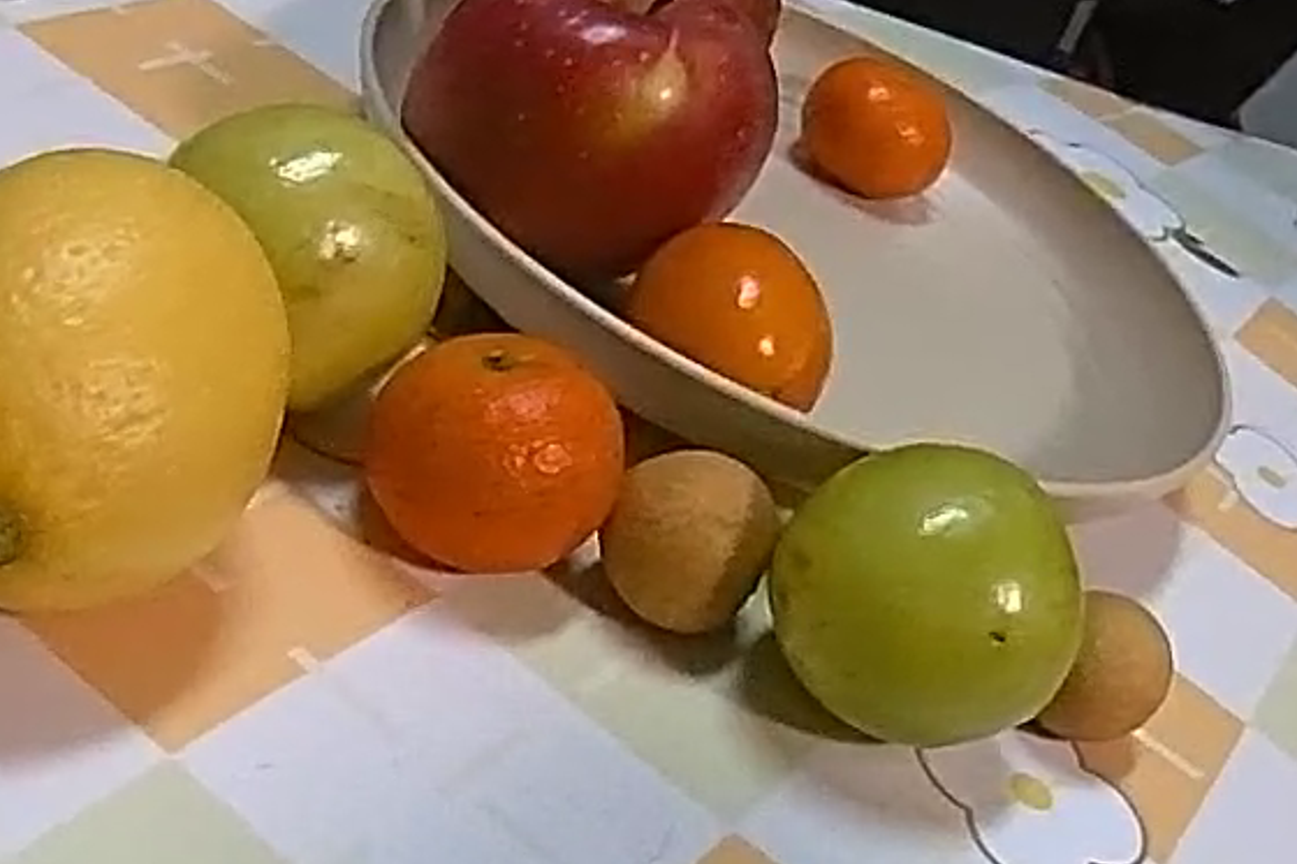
the green fruit at column 932, row 573 width (real): 4.5 cm
the green fruit at column 932, row 573/the big yellow lemon at column 70, row 353 closer to camera: the big yellow lemon
depth to the beige plate: 38.5 cm
